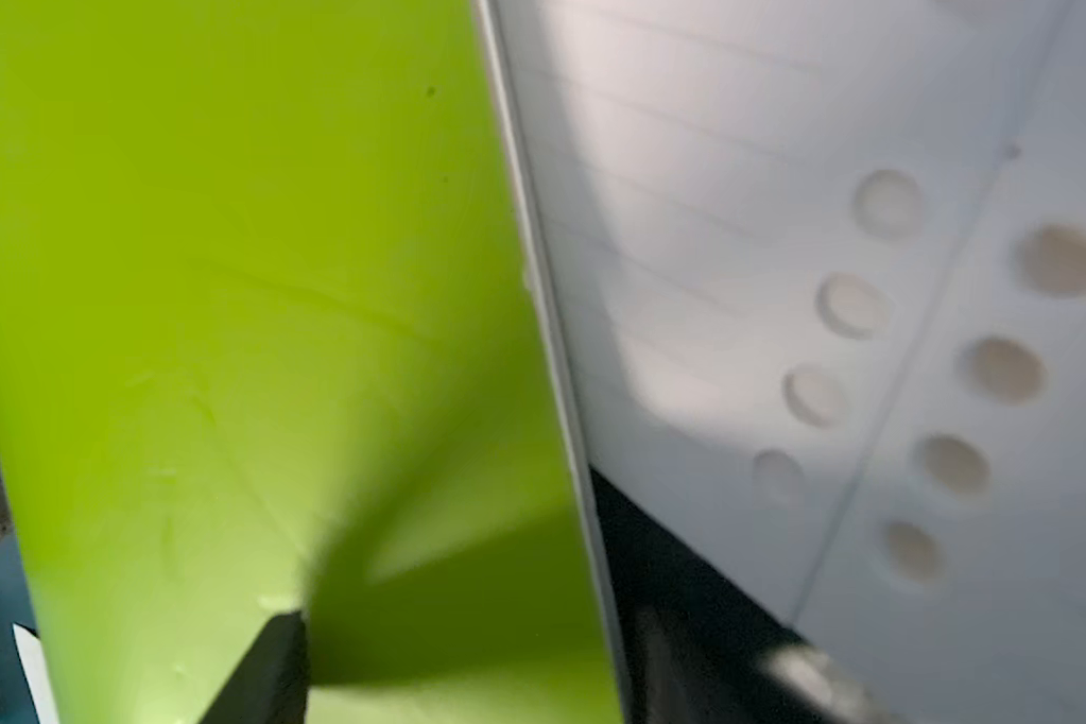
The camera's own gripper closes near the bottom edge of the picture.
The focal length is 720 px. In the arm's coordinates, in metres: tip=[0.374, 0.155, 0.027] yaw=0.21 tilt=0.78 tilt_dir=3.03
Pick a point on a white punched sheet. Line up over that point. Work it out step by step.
White punched sheet: at (1082, 432)
Going straight down, the gripper lands at: (449, 681)
Error right in the picture ≈ 0.055 m
Error up in the picture ≈ 0.047 m
Picture right, in the arm's axes = (cos(yaw), sin(yaw)) = (cos(0.21), sin(0.21)) = (0.978, 0.208)
Picture up, in the arm's axes = (-sin(yaw), cos(yaw)) = (-0.208, 0.978)
Move = error right · picture right + error up · picture up = 0.055 · (0.978, 0.208) + 0.047 · (-0.208, 0.978) = (0.044, 0.057) m
Target = tip + move = (0.374, 0.155) + (0.044, 0.057) = (0.418, 0.212) m
Distance to move = √(0.044² + 0.057²) = 0.072 m
Lined up already (within 0.02 m)? 0.072 ≥ 0.02, so no
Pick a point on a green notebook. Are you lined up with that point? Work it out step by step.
Green notebook: at (202, 190)
Going straight down, the gripper lands at: (449, 681)
Error right in the picture ≈ -0.039 m
Error up in the picture ≈ 0.058 m
Picture right, in the arm's axes = (cos(yaw), sin(yaw)) = (cos(0.21), sin(0.21)) = (0.978, 0.208)
Picture up, in the arm's axes = (-sin(yaw), cos(yaw)) = (-0.208, 0.978)
Move = error right · picture right + error up · picture up = -0.039 · (0.978, 0.208) + 0.058 · (-0.208, 0.978) = (-0.050, 0.049) m
Target = tip + move = (0.374, 0.155) + (-0.050, 0.049) = (0.324, 0.204) m
Distance to move = √((-0.050)² + 0.049²) = 0.070 m
Lined up (within 0.02 m)? 0.070 ≥ 0.02, so no
